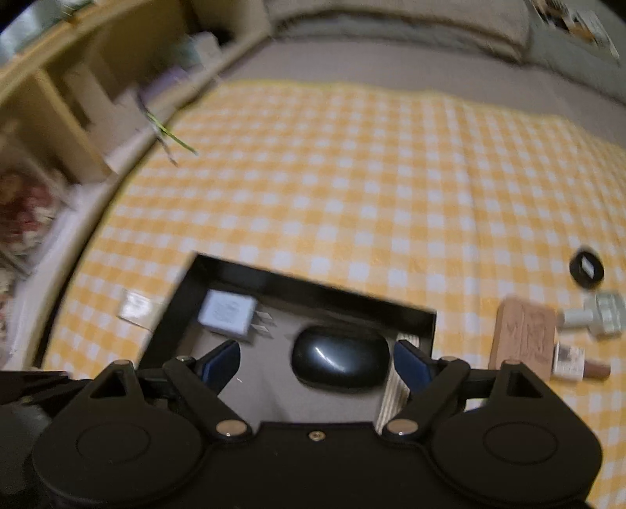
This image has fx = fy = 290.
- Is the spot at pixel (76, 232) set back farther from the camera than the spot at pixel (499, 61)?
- No.
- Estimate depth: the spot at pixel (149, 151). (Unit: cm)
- Approximately 43.4 cm.
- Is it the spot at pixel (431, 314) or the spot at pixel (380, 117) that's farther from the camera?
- The spot at pixel (380, 117).
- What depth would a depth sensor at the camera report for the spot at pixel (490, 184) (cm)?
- Approximately 33.1 cm.
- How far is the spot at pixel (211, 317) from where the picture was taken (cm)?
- Approximately 24.8 cm.
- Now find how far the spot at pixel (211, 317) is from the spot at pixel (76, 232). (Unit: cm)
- Approximately 31.2 cm.
